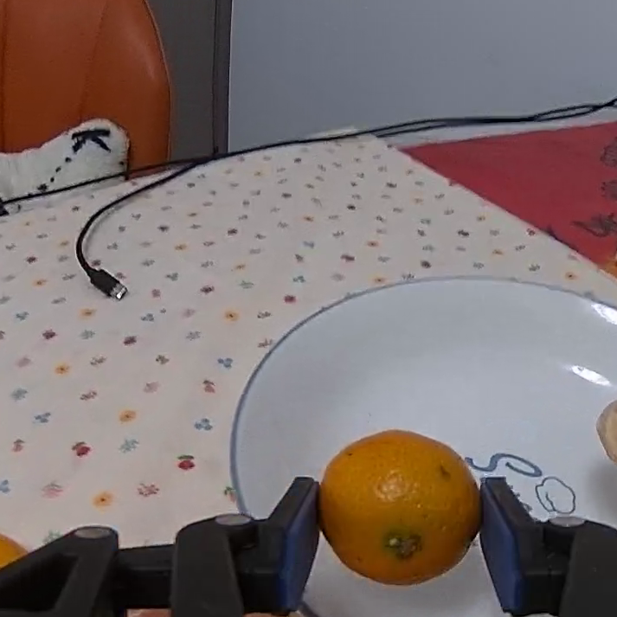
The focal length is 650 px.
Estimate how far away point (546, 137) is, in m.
0.65
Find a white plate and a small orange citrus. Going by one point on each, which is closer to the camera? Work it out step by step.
White plate: at (507, 373), depth ≈ 28.2 cm
Small orange citrus: at (397, 498), depth ≈ 13.6 cm
Depths: 13.6 < 28.2
Closer: small orange citrus
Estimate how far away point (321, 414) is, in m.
0.24
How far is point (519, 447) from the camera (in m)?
0.26
